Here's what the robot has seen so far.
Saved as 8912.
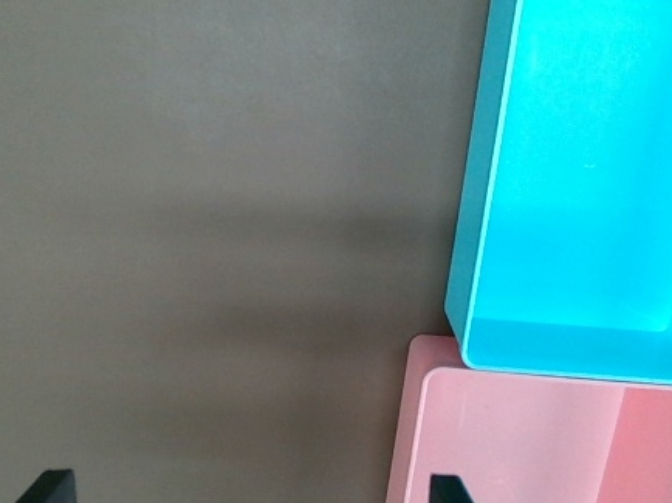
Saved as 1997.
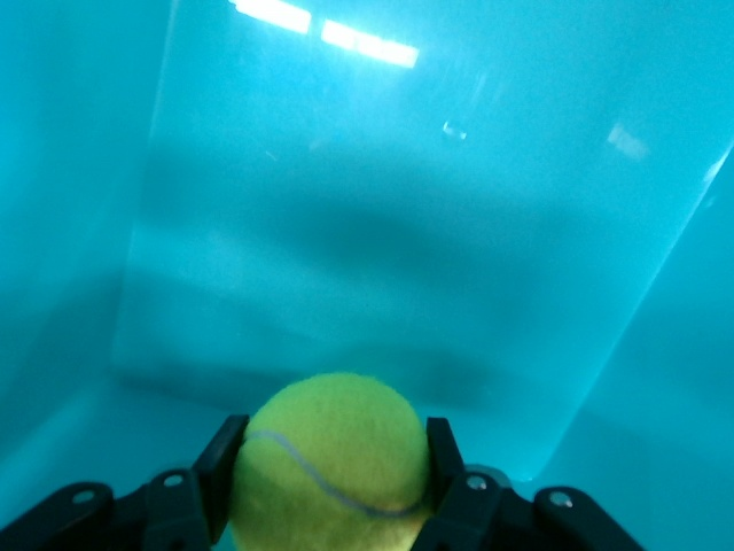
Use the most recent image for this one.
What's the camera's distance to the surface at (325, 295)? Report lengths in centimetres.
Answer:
19.6 centimeters
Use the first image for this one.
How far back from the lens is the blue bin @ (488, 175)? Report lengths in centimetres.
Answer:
45.8 centimeters
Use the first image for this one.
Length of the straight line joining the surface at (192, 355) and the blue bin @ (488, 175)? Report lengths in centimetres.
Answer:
31.8 centimeters
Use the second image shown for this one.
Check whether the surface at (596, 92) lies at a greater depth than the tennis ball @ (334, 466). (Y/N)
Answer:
Y
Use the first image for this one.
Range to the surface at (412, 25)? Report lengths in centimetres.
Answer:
51.8 centimeters
